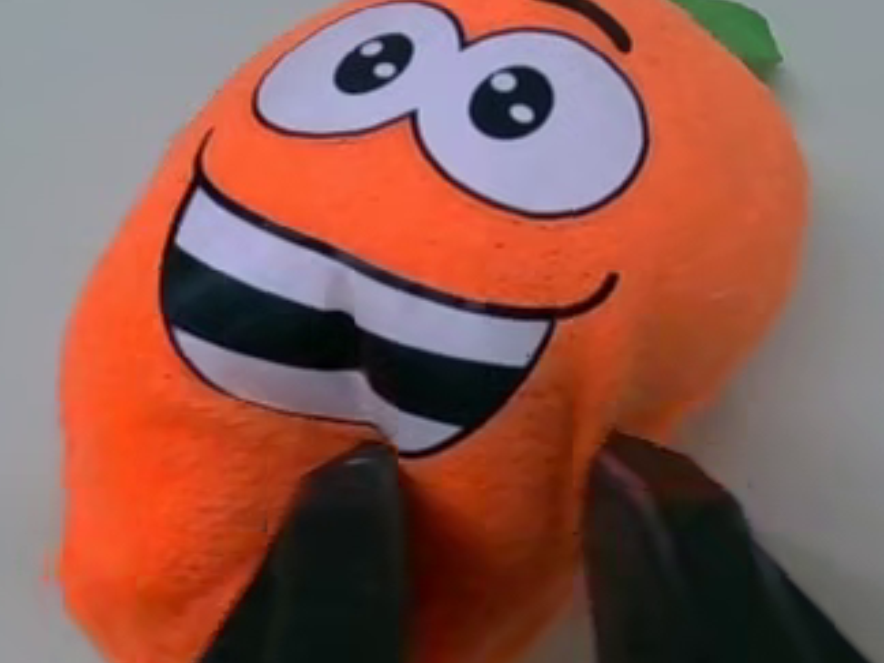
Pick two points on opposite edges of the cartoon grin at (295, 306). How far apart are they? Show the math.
Physical size ≈ 3.6 cm
Edges: (162, 270), (531, 370)
Size in the image = √((531 − 162)² + (370 − 270)²) = 382 px
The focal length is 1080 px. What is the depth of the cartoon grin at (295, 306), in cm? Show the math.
Distance = focal length × physical size ÷ size in the image = 1080 × 3.6 ÷ 382 = 10.2 cm
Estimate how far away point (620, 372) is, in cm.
9.7
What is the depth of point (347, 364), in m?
0.098
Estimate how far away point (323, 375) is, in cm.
9.8
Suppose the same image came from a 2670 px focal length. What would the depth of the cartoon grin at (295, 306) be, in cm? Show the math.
Distance = focal length × physical size ÷ size in the image = 2670 × 3.6 ÷ 382 = 25.2 cm
